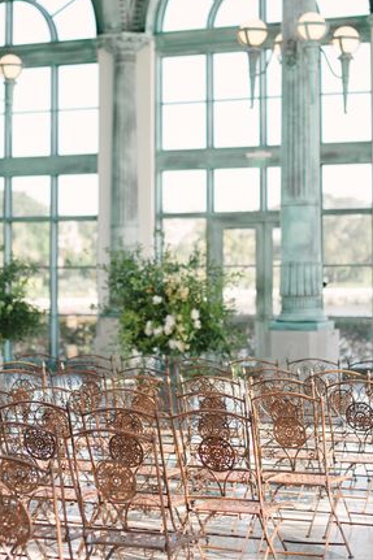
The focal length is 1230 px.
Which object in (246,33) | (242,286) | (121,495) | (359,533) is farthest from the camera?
(242,286)

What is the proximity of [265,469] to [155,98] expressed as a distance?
12.9 m

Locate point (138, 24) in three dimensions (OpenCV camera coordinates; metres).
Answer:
(-0.80, -4.27, 20.35)

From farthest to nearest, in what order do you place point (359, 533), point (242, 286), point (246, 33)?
point (242, 286) > point (246, 33) > point (359, 533)

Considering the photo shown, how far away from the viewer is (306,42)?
13.3m

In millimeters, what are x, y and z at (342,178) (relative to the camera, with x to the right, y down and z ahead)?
(2470, -1606, 19497)

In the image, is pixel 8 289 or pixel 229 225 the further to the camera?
pixel 229 225

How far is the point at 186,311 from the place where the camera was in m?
13.3

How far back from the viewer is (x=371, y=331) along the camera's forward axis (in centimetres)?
1923

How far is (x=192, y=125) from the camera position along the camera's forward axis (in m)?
20.5

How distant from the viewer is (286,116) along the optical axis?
44.9 feet

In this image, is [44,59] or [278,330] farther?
[44,59]

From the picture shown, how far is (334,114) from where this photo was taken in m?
19.5

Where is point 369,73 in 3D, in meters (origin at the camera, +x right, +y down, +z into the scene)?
(2.86, -3.23, 19.15)

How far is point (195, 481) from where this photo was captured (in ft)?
25.7

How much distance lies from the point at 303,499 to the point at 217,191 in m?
11.7

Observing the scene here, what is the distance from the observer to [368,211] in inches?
760

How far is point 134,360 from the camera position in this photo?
16.4m

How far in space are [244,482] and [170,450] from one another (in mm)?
2037

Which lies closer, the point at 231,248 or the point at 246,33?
the point at 246,33

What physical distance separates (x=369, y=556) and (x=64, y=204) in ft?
48.3

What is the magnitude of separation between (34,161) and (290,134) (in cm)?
878

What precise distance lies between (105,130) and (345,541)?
1418 cm
